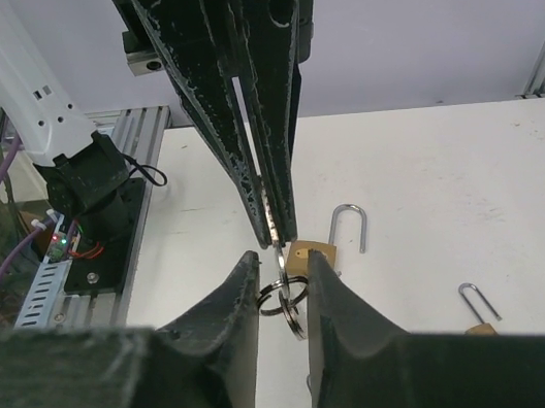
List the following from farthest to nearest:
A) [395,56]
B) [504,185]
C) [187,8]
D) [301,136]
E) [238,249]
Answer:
[395,56] → [301,136] → [504,185] → [238,249] → [187,8]

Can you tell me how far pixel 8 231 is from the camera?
804mm

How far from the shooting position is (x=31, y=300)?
487mm

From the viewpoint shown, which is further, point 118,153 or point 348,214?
point 348,214

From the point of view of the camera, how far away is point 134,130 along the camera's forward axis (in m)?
0.72

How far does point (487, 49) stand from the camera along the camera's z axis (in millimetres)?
733

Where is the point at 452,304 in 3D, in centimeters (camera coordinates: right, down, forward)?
(20.1, 11.3, 43.7)

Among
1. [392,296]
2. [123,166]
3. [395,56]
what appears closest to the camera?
[392,296]

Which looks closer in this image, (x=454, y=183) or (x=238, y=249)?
(x=238, y=249)

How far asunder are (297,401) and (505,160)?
477 mm

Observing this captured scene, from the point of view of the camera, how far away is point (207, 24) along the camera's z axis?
0.375 feet

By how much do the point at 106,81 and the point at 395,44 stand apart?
526mm

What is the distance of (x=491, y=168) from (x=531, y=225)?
11.6 centimetres

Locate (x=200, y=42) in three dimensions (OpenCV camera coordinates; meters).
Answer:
(-0.020, -0.046, 0.116)

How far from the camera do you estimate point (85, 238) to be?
52.8 cm

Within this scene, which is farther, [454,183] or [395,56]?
[395,56]

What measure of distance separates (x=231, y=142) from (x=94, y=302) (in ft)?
1.38

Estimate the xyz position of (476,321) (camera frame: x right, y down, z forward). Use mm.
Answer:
(220, 128, 420)

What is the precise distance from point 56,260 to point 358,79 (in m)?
0.59

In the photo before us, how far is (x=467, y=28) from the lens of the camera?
2.303 ft

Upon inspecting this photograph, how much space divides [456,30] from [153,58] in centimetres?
70.4

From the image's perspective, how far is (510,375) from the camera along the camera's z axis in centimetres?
3.1

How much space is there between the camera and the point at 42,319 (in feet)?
1.52
